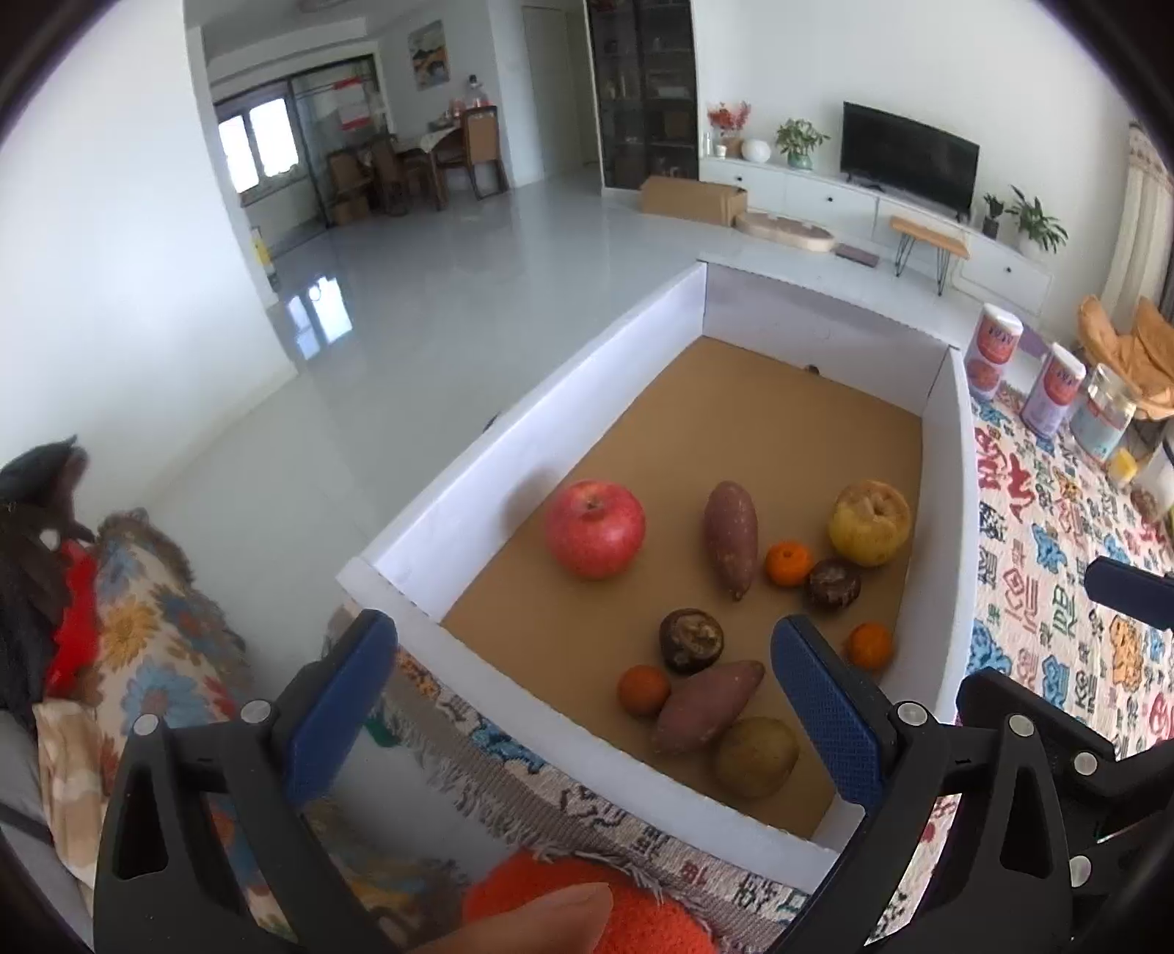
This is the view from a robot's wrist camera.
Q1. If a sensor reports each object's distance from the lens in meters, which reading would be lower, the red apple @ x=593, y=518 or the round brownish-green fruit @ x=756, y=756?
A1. The round brownish-green fruit

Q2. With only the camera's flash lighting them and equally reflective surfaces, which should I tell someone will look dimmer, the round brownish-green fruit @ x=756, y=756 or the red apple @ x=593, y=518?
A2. The red apple

